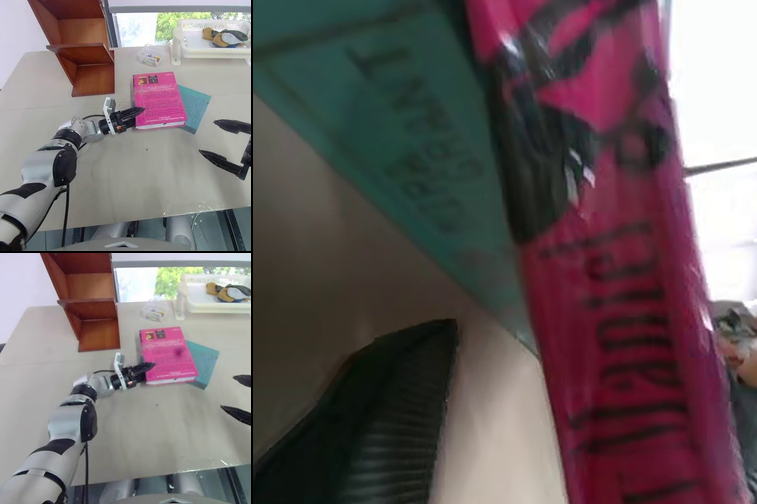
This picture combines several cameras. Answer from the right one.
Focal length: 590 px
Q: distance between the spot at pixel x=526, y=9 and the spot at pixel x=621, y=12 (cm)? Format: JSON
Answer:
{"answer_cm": 1.0}
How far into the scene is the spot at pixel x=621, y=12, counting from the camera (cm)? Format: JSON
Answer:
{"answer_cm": 6.2}
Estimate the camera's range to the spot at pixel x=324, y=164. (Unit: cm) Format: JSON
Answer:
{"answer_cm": 10.0}
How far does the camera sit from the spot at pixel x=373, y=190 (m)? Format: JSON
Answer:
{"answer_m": 0.107}
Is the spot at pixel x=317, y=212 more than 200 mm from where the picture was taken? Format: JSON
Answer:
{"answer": false}
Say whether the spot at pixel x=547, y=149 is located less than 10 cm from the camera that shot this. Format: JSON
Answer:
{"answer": true}
